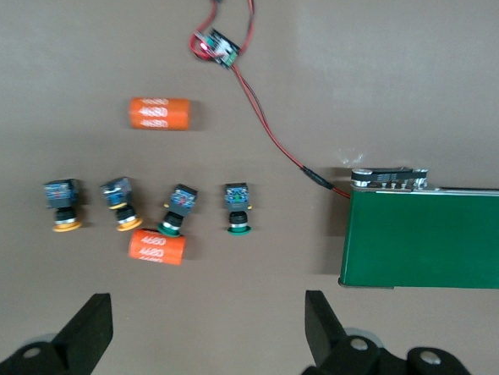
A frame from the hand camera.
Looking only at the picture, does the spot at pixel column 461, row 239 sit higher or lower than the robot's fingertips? higher
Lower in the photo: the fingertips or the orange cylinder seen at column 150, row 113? the fingertips
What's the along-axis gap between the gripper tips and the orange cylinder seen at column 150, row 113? about 0.303 m
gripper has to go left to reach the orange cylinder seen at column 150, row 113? yes
